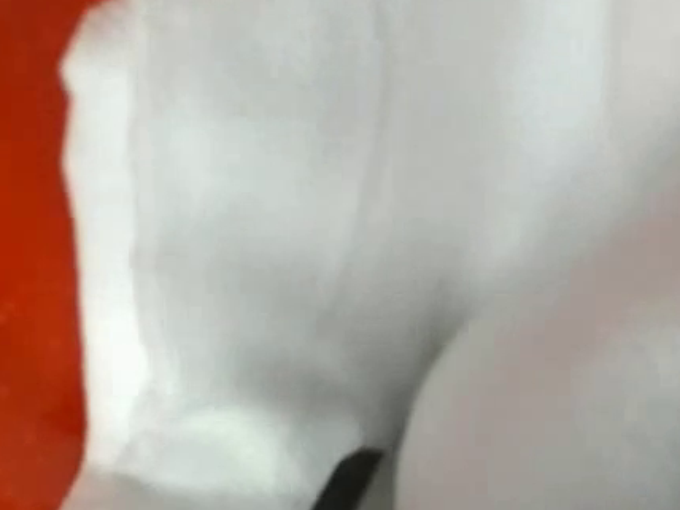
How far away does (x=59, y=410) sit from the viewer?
0.182m

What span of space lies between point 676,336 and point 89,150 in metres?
0.081

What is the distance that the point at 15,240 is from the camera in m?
0.163

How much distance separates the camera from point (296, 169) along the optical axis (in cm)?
14.2

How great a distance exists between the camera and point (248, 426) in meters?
0.156

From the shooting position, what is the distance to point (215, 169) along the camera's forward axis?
14.3 cm

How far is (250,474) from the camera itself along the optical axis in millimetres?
157

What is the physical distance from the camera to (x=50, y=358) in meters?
0.175

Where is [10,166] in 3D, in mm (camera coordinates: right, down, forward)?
(-44, -12, 156)

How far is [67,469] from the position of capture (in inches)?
7.42

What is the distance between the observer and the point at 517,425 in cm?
10.7

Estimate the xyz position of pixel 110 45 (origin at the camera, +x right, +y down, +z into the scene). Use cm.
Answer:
(-2.8, -2.5, 14.2)

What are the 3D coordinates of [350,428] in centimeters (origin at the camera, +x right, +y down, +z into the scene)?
(0.1, 2.3, 15.4)
